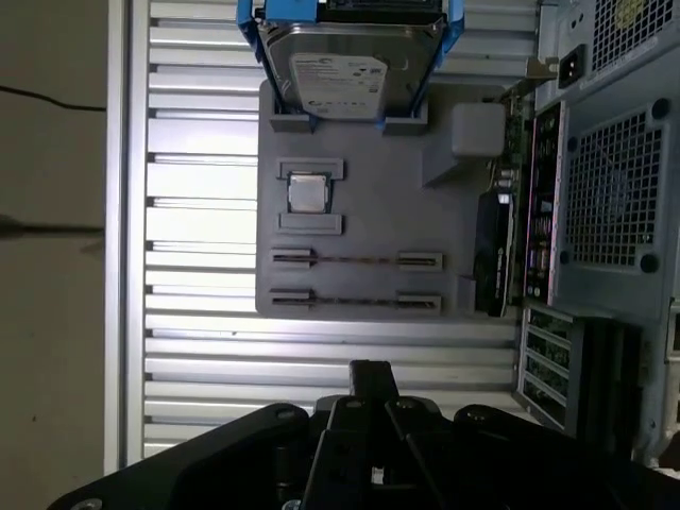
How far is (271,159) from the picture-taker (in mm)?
365

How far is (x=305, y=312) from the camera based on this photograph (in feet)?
1.220

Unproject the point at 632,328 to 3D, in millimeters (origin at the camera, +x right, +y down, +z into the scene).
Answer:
(160, 38, 228)

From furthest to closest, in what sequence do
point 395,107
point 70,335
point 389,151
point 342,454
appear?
point 70,335, point 389,151, point 395,107, point 342,454

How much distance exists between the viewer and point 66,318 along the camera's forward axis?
120.5 cm

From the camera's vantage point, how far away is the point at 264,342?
0.380m

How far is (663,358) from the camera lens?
0.209m

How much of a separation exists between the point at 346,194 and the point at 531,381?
0.223 m

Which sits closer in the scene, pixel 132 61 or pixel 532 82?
pixel 532 82

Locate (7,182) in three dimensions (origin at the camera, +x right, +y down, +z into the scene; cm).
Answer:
(-94.1, -22.1, 117.4)

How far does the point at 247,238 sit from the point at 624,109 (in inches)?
11.50

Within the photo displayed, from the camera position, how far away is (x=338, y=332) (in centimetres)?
37.9

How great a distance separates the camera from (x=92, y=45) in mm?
1160

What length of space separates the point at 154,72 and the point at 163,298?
20.1 centimetres

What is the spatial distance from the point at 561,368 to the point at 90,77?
1.354 metres

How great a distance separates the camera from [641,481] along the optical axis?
0.079m

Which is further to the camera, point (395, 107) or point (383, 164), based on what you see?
point (383, 164)

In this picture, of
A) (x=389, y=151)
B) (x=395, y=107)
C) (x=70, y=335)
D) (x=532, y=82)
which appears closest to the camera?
(x=532, y=82)

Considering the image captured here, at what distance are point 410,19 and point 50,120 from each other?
130.5cm

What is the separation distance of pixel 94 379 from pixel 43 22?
101.6cm

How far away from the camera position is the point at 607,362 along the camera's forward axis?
0.767 ft

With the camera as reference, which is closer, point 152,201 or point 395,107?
point 395,107

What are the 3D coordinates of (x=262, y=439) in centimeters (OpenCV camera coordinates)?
(-1.8, 4.2, 9.9)
